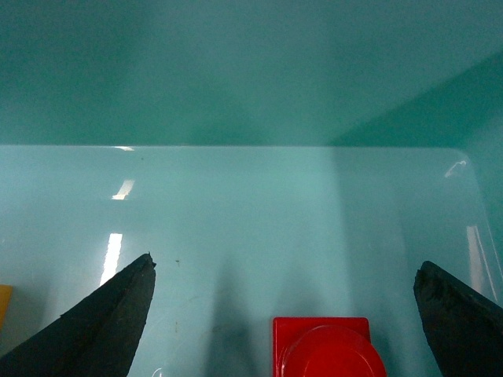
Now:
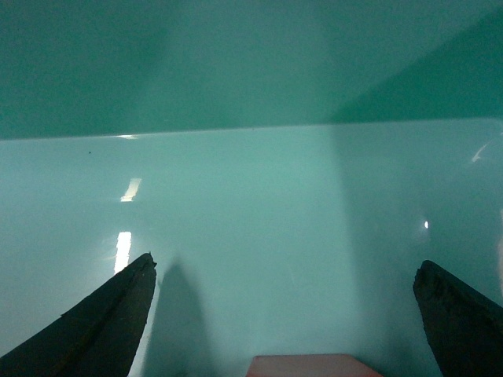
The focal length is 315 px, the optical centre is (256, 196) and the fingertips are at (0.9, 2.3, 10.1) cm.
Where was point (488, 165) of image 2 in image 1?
[453, 184]
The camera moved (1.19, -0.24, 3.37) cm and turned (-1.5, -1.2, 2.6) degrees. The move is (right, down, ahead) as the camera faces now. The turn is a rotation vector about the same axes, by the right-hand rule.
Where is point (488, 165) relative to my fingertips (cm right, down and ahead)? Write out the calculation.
Same point in image 1: (453, 184)
Lens distortion: small
With the camera's turn undone = (453, 184) rotated by (1.5, 1.2, -2.6) degrees = (462, 166)
Disparity in x = 462 - 488 = -26 px
Pixels from centre = 462 - 256 = 206 px
Depth = (focal length * move right - pixels from centre * move ahead) / disparity = (315 * 1.19 - 206 * 3.37) / (-26) = (374.85 - 694.22) / (-26) = -319.37 / (-26) = 12.3 cm
Right of the camera = (x - centre x) * depth / focal length = (488 - 256) * 12.3 / 315 = 9.1 cm
Down from the camera = (y - centre y) * depth / focal length = (165 - 196) * 12.3 / 315 = -1.2 cm
From the fingertips = (right, down, depth) - fingertips = (9.1, -1.2, 12.3) - (0.9, 2.3, 10.1) = (8.2, -3.5, 2.2) cm
If I closed now, would that point be between the fingertips? no
